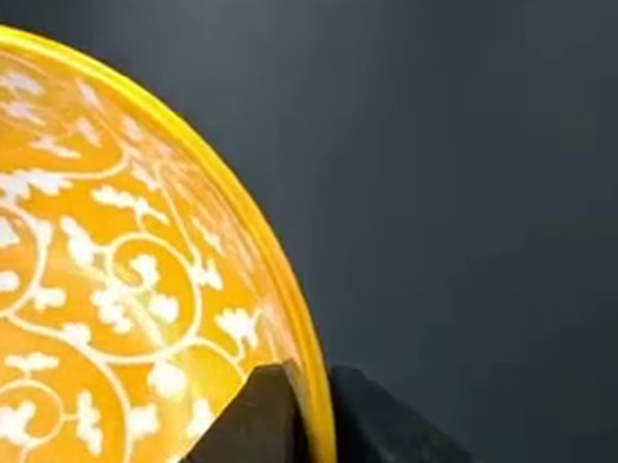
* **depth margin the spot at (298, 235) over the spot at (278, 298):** 11.2 centimetres
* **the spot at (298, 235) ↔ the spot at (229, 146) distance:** 3.3 centimetres
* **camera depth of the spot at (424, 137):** 21.8 centimetres
